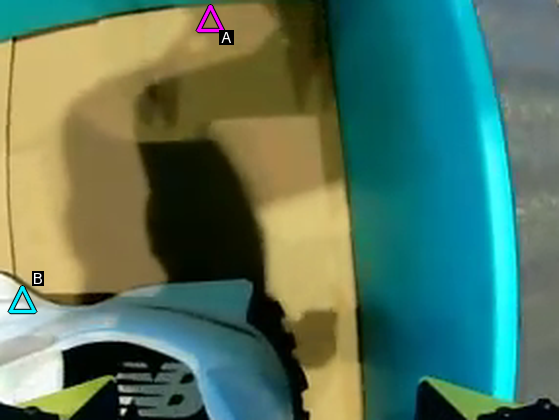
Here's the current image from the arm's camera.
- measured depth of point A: 0.241 m
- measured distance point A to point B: 0.201 m
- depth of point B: 0.186 m
